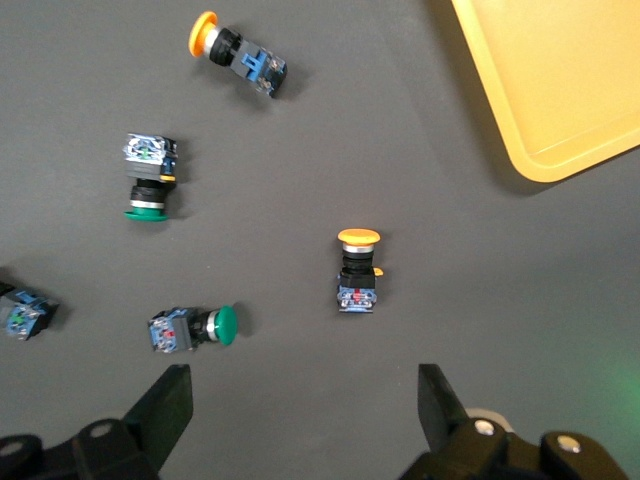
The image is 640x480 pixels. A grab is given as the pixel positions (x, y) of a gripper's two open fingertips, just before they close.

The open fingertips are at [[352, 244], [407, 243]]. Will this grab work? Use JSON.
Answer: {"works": false, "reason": "finger_hits_object"}

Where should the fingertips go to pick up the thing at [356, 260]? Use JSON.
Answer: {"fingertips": [[328, 268], [391, 268]]}

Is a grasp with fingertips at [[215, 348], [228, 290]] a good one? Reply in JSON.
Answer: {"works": true}

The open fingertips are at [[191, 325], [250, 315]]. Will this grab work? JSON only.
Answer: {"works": false, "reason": "finger_hits_object"}

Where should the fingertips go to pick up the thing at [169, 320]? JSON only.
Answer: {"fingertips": [[192, 297], [202, 348]]}

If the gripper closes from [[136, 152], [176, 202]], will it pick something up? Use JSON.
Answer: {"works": false, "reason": "finger_hits_object"}

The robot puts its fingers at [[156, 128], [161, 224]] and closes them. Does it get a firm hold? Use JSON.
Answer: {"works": true}

